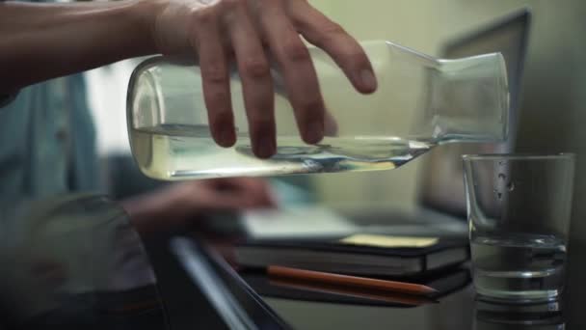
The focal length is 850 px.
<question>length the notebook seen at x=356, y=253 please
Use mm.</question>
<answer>I'd say 177 millimetres.</answer>
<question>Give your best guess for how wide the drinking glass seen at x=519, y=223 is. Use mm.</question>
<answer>The drinking glass seen at x=519, y=223: about 64 millimetres.</answer>
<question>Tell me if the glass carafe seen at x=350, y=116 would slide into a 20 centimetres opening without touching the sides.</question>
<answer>Yes.</answer>
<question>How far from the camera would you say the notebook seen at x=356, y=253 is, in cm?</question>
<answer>I'd estimate 62.7 centimetres.</answer>
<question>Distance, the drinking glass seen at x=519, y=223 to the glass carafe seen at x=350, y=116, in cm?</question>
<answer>approx 15.1 centimetres</answer>
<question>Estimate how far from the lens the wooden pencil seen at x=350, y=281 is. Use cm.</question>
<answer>Its depth is about 59.9 centimetres.</answer>
